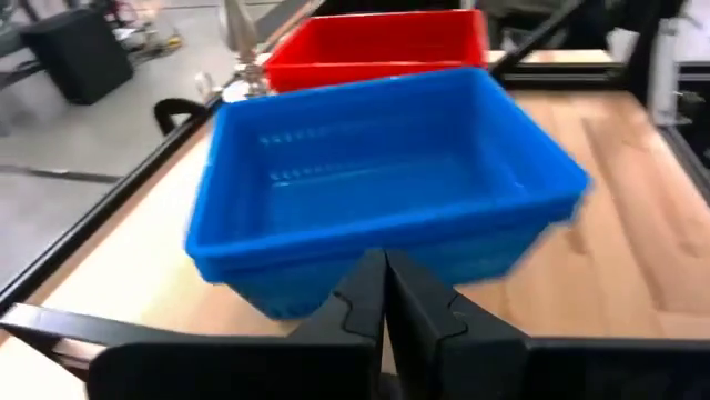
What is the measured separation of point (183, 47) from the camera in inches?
144.92

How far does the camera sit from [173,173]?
0.560 meters

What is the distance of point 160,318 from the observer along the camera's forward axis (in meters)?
0.363

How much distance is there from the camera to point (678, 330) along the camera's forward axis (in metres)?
0.301

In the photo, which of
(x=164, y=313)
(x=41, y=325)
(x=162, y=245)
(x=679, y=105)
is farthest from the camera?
(x=679, y=105)

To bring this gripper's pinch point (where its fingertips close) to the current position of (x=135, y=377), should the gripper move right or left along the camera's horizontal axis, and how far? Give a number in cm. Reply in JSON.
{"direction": "left", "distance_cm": 3.1}

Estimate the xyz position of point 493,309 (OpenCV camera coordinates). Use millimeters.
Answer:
(127, 99, 334)

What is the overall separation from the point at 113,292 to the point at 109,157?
2.314 m

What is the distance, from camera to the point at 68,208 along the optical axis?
6.321 ft

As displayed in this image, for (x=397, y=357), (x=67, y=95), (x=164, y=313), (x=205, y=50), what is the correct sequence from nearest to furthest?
(x=397, y=357)
(x=164, y=313)
(x=67, y=95)
(x=205, y=50)

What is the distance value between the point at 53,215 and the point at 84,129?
971 mm

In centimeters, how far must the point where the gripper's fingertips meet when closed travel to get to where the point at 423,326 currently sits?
4.5

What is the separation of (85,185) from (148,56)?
2.135 m

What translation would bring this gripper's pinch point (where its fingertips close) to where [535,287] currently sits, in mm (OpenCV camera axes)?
(163, 63, 237)

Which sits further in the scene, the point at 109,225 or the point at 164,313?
the point at 109,225

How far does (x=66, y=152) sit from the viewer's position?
7.768 ft

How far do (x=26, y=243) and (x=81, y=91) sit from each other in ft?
5.253

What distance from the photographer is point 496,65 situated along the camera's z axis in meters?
0.629

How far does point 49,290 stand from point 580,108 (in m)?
0.777

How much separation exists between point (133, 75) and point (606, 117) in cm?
378.7

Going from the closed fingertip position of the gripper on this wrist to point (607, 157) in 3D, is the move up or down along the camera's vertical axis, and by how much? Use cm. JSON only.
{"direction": "up", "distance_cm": 8.1}

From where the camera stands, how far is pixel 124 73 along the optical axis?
3123 millimetres

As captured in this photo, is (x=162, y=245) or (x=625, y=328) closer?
(x=625, y=328)

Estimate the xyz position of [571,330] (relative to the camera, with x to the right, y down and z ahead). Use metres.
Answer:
(0.187, 0.111, 0.311)

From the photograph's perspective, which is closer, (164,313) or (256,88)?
(164,313)

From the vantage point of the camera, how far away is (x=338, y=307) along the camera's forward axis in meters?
0.067

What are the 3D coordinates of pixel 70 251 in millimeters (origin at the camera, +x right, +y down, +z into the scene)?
(-361, 61, 448)
